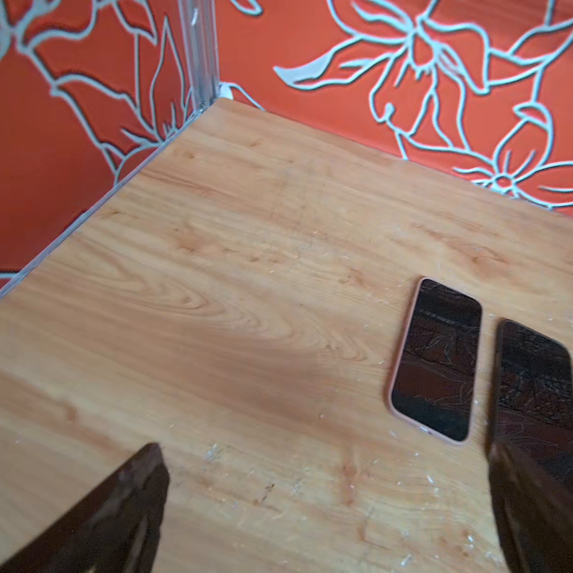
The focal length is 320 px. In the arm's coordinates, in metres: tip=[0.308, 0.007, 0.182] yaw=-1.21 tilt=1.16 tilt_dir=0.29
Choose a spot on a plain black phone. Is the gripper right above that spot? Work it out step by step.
Plain black phone: at (536, 404)
Going straight down, the gripper lands at: (278, 517)
Gap right in the image ≈ 0.229 m
Gap up in the image ≈ 0.079 m
Image right, in the arm's axes = (cos(yaw), sin(yaw)) = (cos(-1.21), sin(-1.21)) = (0.353, -0.936)
Image up, in the arm's axes = (-sin(yaw), cos(yaw)) = (0.936, 0.353)
Move = gap right · image right + gap up · image up = 0.229 · (0.353, -0.936) + 0.079 · (0.936, 0.353) = (0.155, -0.186) m
Goal = tip + move = (0.308, 0.007) + (0.155, -0.186) = (0.463, -0.179) m
Length of the move = √(0.155² + (-0.186)²) = 0.242 m
Lined up (within 0.02 m)? 0.242 ≥ 0.02, so no
